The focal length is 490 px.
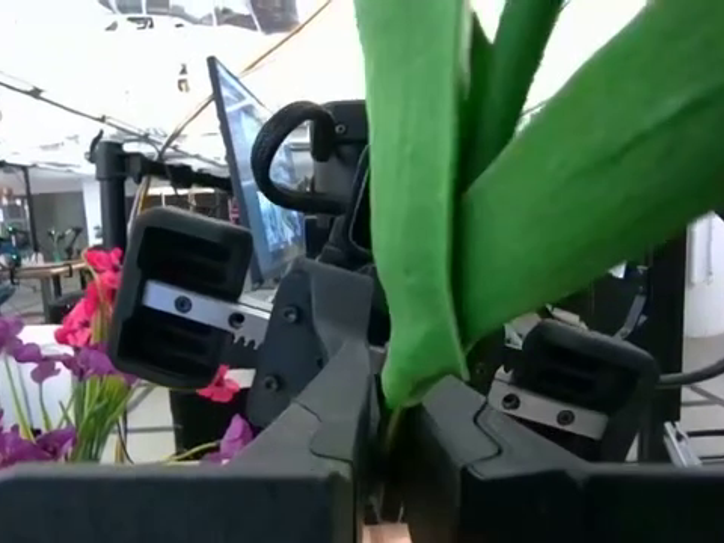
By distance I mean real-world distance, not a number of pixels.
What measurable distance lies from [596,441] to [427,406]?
13.1cm

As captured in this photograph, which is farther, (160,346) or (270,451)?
(160,346)

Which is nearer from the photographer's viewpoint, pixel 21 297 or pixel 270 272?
pixel 270 272

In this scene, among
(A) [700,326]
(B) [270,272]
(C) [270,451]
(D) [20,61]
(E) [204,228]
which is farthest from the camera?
(A) [700,326]

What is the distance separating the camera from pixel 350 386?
0.080m

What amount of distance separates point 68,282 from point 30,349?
5.046 meters

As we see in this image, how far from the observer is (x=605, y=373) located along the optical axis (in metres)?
0.177

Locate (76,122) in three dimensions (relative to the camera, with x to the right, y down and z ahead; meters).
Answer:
(-2.647, -1.377, 4.359)

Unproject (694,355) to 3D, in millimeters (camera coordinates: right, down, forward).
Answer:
(2377, 601, 3607)

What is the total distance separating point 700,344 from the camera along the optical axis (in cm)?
379.4

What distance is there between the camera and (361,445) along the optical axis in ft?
0.220

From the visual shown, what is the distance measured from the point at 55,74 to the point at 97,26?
2.312ft

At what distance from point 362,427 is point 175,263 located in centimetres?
12.8

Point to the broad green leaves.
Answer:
(427, 196)

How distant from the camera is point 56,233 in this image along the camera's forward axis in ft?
14.747

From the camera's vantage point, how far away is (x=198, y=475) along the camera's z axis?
0.112ft

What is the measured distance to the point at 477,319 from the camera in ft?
0.214

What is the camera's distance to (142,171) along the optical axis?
0.953 metres
